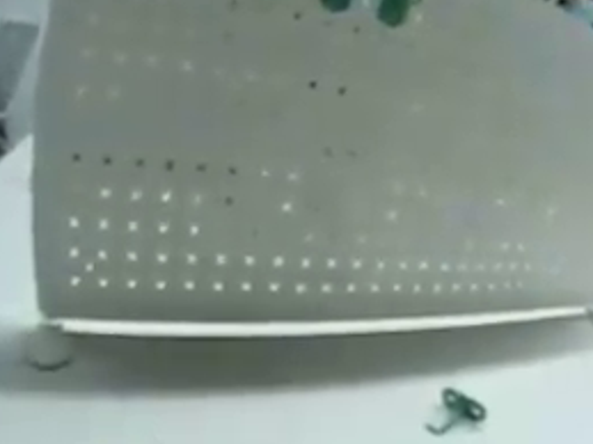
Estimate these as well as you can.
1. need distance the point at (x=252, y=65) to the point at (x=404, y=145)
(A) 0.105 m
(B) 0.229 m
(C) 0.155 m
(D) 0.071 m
(C)
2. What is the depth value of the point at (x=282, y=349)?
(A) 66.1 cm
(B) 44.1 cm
(B)
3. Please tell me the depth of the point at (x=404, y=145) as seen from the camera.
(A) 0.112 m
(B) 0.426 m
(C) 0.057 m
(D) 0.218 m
(B)
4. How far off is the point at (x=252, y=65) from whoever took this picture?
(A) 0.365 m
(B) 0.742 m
(A)
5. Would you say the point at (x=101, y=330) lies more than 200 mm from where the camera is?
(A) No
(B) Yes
(B)
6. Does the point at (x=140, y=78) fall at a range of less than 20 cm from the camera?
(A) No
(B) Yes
(A)
